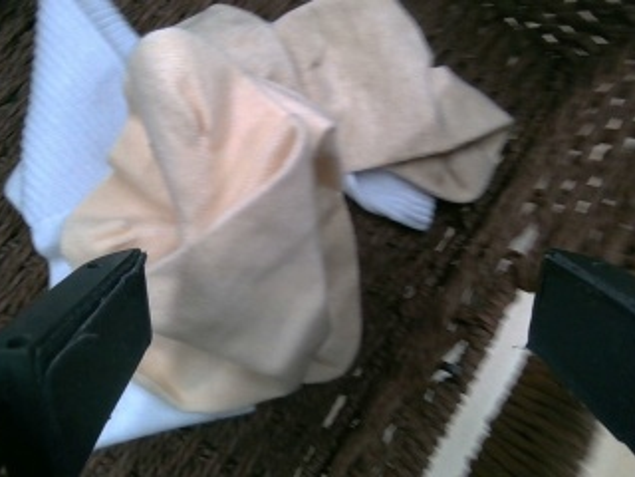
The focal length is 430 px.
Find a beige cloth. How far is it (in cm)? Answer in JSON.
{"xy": [209, 104], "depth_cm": 13.8}
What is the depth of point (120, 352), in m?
0.080
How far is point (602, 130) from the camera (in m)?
0.162
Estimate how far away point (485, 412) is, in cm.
12.5
